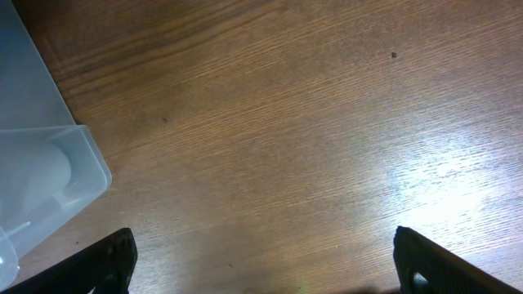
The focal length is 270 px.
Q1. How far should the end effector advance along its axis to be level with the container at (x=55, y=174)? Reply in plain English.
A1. In the gripper's forward direction, the gap from the tips to the container measures 5.5 inches.

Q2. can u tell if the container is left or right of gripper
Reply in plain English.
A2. Compared with the jaws, the container is off to the left.

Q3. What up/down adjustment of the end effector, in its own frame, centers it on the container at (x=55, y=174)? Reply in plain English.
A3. The up/down move of the end effector in its own frame that lines it up with the container at (x=55, y=174) is 2.2 inches down.

